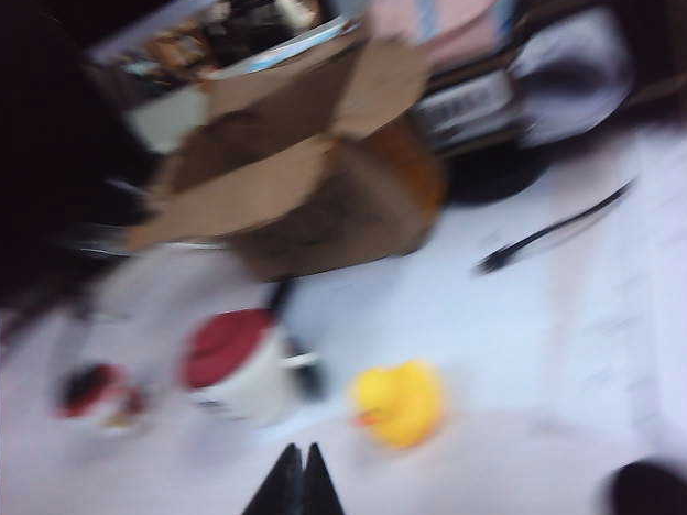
Let me check the distance from the small yellow duck at (x=401, y=404) to the brown paper box at (x=315, y=186). Use cm. Round it. Format: JSON -> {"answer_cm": 15}
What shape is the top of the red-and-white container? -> Round
Next: the spot at (x=640, y=460) or the brown paper box at (x=315, y=186), which is closer to the camera? Format: JSON -> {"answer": "spot at (x=640, y=460)"}
What's the distance to the spot at (x=317, y=343) from the camera position (cm)? Round it. Format: JSON -> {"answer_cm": 38}
I'd like to know which is nearer the camera: the small yellow duck at (x=401, y=404) or the spot at (x=342, y=153). Format: JSON -> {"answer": "small yellow duck at (x=401, y=404)"}
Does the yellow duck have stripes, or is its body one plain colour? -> One plain colour
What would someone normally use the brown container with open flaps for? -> It is normally used for packing, storing or shipping things.
